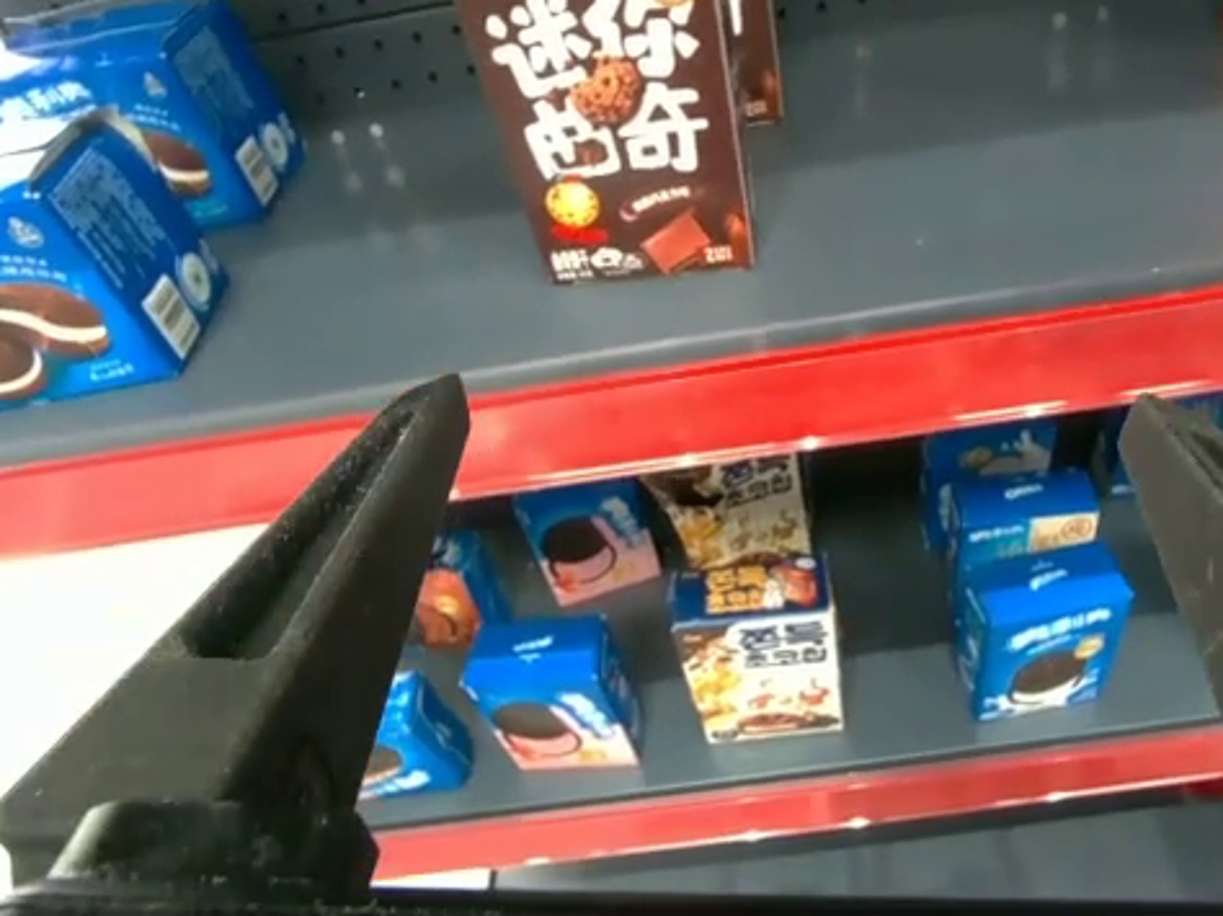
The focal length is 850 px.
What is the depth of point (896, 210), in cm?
38.4
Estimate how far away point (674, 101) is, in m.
0.31
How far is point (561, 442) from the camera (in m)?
0.34
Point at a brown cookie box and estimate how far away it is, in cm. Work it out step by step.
Position in the image: (599, 60)
Edge pixels: (504, 137), (735, 113)
Apparent size = √((735 − 504)² + (137 − 113)²) = 232 px
Physical size ≈ 8.8 cm
Depth = focal length × physical size ÷ apparent size = 850 × 8.8 ÷ 232 = 32.2 cm
